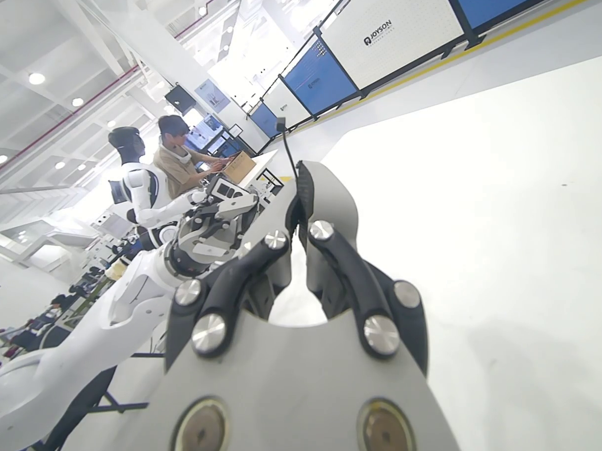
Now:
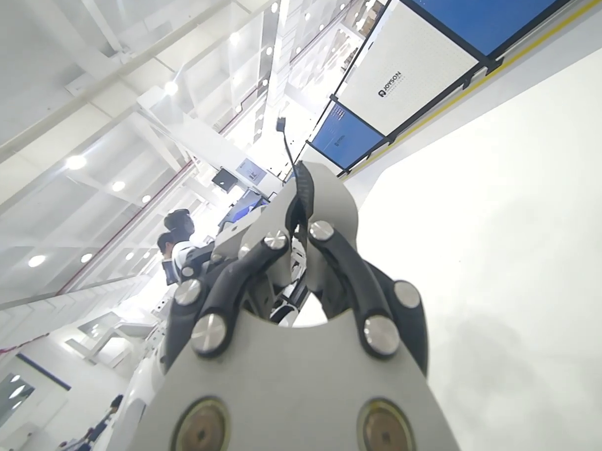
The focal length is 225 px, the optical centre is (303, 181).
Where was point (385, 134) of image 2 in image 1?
[359, 88]
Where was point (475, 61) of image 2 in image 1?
[461, 32]
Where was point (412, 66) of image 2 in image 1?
[404, 18]
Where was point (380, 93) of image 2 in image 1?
[366, 40]
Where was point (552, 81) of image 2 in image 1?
[497, 97]
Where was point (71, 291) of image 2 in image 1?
out of view
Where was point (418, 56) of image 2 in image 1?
[413, 8]
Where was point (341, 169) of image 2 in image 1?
[309, 114]
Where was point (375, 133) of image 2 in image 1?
[350, 84]
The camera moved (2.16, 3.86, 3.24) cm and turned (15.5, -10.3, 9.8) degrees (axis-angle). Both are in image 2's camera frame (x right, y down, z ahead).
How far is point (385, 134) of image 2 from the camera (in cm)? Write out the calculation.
Same point in image 1: (359, 88)
Lens distortion: small
Without the rotation = (359, 88) rotated by (-15.5, 10.3, -9.8) degrees = (387, 139)
Shift in y = 139 - 134 = 5 px, too small to triangulate
Depth by eye: about 316.6 cm
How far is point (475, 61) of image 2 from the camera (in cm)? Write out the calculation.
Same point in image 1: (461, 32)
Lens distortion: small
Without the rotation = (461, 32) rotated by (-15.5, 10.3, -9.8) degrees = (475, 68)
Shift in y = 68 - 61 = 7 px, too small to triangulate
Depth by eye: about 201.3 cm
